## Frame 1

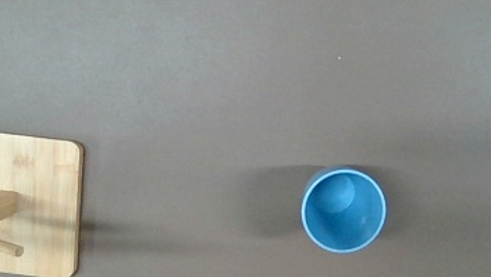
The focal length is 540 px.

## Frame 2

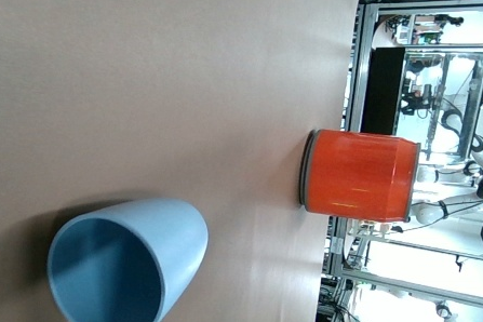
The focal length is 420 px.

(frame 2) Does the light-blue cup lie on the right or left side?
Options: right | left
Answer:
left
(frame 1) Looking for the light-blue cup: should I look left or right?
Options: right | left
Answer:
right
